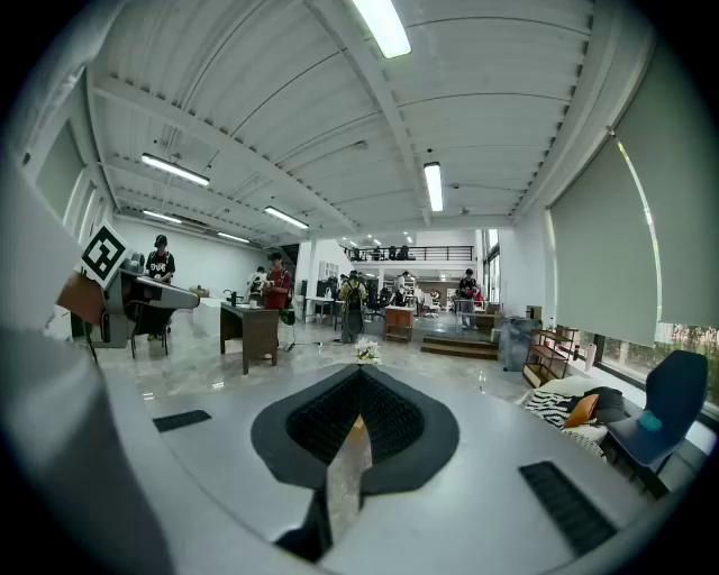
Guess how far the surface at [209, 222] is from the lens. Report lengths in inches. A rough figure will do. 162 in
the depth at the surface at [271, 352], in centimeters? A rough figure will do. 189 cm
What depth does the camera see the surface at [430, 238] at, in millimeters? 5933 mm
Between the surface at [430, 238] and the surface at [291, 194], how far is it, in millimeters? 4856 mm
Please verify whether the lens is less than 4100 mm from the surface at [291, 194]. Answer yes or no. yes
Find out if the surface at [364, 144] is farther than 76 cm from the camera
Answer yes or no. yes
